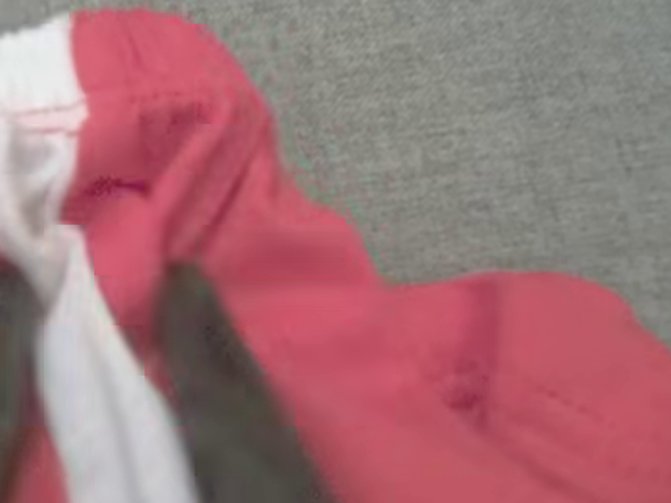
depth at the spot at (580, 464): 11 centimeters.
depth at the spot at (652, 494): 11 centimeters.
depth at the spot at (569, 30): 14 centimeters.
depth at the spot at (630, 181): 13 centimeters.
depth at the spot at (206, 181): 11 centimeters.
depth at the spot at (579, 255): 13 centimeters.
